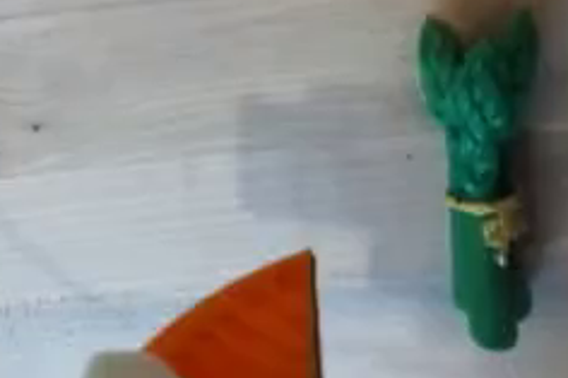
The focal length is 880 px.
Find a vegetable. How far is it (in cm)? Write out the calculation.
Pixel: (480, 169)
Edge pixels: (477, 34), (477, 345)
Size in pixels = 345 − 34 = 311 px
Actual size ≈ 9.6 cm
Depth = focal length × actual size ÷ size in pixels = 880 × 9.6 ÷ 311 = 27.2 cm
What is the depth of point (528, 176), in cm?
27.8
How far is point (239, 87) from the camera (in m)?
0.278
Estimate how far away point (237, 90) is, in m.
0.278
